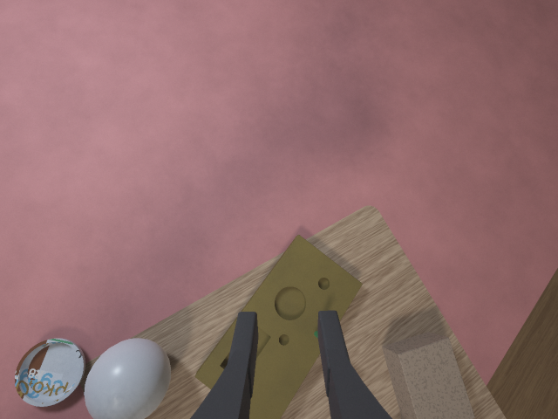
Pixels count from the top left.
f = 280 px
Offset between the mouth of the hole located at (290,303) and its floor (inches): 0.2
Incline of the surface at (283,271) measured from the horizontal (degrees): 0
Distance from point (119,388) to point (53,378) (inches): 4.0
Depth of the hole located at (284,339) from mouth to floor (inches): 0.2
